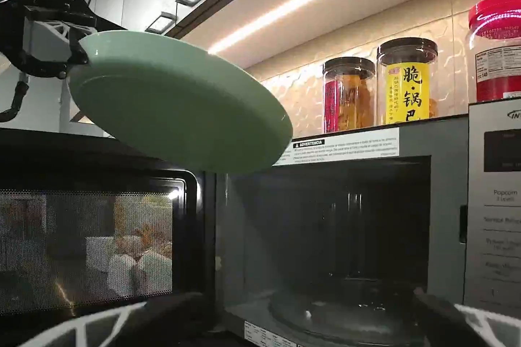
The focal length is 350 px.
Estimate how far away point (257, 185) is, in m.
0.612
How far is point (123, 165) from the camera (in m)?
0.462
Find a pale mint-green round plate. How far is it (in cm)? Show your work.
Location: (185, 107)
Endpoints: (72, 67), (290, 139)
Apparent size = √((290 - 72)² + (139 - 67)²) = 230 px
Physical size ≈ 15.9 cm
Distance from the camera = focal length × physical size / apparent size = 350 × 15.9 / 230 = 24.2 cm
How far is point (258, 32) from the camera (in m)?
0.871
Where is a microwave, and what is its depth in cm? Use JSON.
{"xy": [17, 232], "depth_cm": 38.6}
